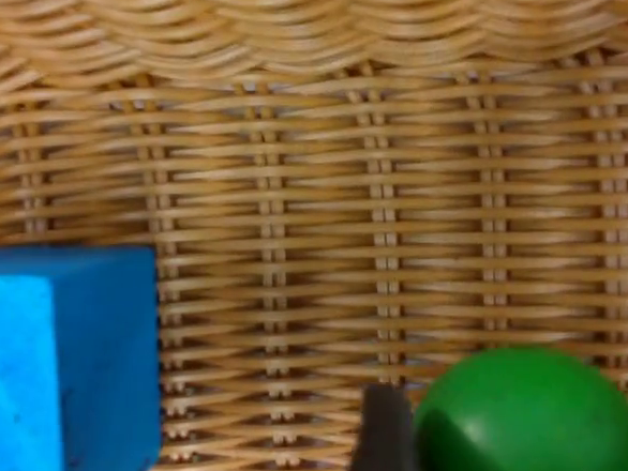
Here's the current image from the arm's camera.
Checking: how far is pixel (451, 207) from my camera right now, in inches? around 6.0 in
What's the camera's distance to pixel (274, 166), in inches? around 6.0 in
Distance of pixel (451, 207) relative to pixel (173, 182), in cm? around 6.6 cm
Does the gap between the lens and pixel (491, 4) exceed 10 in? no
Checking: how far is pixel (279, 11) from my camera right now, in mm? around 132 mm
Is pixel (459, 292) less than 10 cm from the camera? no
